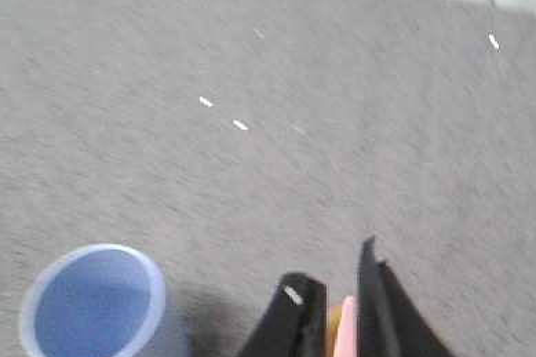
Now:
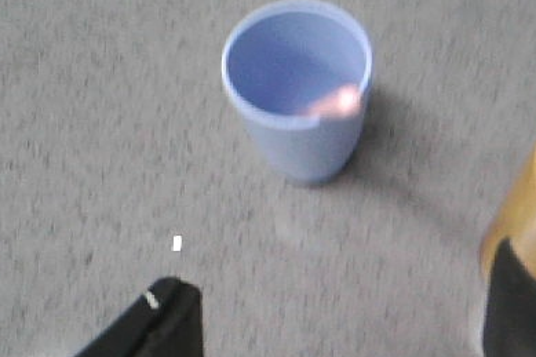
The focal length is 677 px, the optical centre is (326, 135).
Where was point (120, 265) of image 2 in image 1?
out of view
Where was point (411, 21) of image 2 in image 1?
[243, 225]
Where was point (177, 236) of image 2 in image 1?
out of view
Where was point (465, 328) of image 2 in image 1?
out of view
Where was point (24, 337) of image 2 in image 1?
out of view
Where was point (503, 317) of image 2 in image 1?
on the gripper
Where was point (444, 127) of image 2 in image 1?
hidden
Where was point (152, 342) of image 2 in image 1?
on the gripper
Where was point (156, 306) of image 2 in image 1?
on the gripper
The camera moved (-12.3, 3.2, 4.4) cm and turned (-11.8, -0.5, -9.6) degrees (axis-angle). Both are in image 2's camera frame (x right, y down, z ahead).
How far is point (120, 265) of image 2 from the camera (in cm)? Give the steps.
In image 1: out of view, so can't triangulate
Depth ~ 41.0 cm
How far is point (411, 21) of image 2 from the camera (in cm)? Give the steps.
In image 1: (243, 225)
Lens distortion: small
Corrected for the turn = (243, 225) rotated by (11.8, 0.5, 9.6) degrees = (247, 71)
Disparity in x = 247 - 411 = -164 px
Pixels from centre = 247 - 326 = -79 px
Depth = (focal length * move right - pixels from centre * move ahead) / disparity = (677 * (-12.3) - (-79) * 4.4) / (-164) = (-8327.1 - (-347.6)) / (-164) = -7979.5 / (-164) = 48.7 cm
